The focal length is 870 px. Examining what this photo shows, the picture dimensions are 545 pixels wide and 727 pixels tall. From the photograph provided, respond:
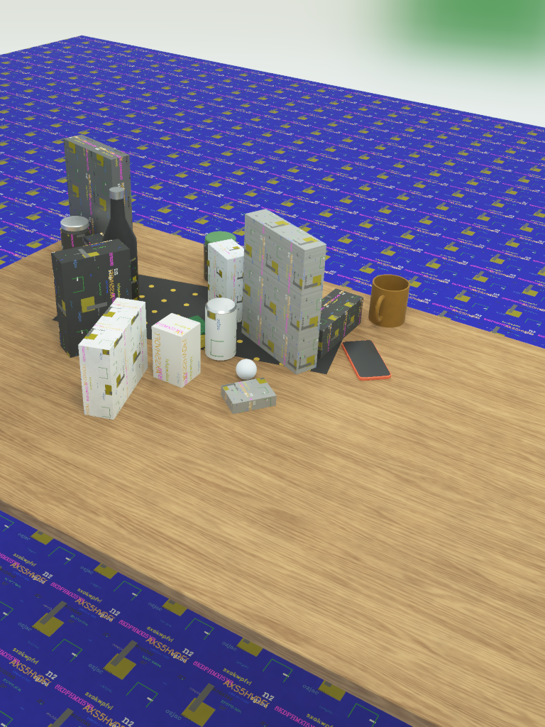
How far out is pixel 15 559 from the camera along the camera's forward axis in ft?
7.714

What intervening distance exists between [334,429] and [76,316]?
58.4 centimetres

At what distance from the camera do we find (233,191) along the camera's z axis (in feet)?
15.369

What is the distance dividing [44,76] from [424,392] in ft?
18.176

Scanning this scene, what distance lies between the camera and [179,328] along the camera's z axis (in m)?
1.723

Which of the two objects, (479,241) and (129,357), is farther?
(479,241)

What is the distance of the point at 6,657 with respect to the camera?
81.90 inches

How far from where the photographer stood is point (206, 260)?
212.4cm

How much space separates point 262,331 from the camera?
1.879 metres

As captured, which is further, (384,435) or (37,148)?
(37,148)

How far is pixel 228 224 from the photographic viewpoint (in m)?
4.306

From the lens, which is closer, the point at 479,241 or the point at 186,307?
the point at 186,307

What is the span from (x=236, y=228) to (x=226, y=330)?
2527 mm

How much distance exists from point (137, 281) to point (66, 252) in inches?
8.96

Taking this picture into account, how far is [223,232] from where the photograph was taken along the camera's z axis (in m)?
2.140

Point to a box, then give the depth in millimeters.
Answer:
(226, 272), 1915 millimeters

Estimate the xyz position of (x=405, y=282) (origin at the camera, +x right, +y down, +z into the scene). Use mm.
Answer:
(308, -186, 2012)

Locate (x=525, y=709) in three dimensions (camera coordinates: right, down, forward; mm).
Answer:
(337, 460, 1158)
